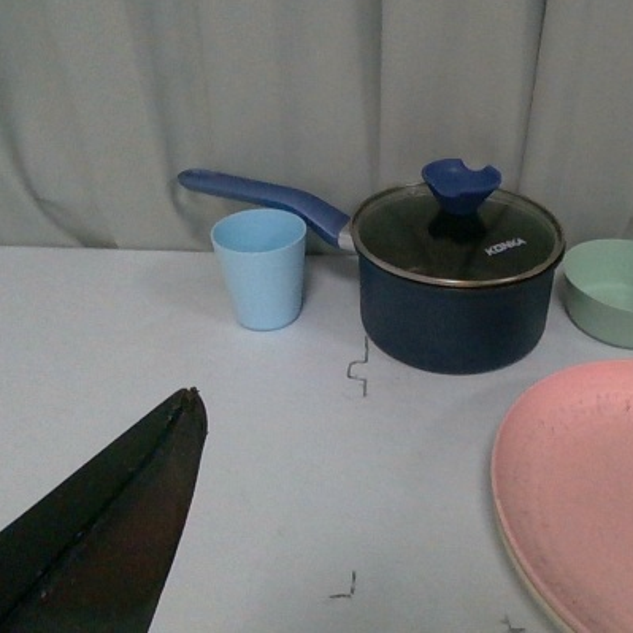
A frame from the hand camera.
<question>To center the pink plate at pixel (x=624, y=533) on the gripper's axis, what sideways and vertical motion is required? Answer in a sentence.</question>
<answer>To center the pink plate at pixel (x=624, y=533) on the tool axis, the gripper moves 125 mm to the right and 251 mm down.</answer>
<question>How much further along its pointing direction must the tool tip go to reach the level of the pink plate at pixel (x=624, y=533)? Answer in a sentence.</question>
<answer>Measured along the approach axis, the fingertips are short of the pink plate at pixel (x=624, y=533) by 160 mm.</answer>
